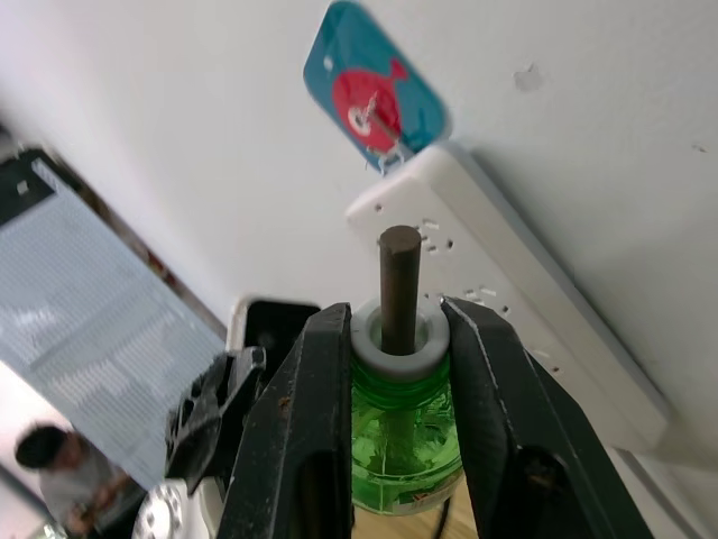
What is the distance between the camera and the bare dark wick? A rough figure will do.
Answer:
From where the picture was taken, the bare dark wick is about 8 centimetres away.
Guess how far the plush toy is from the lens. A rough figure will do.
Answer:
I don't see any plush toy in this image.
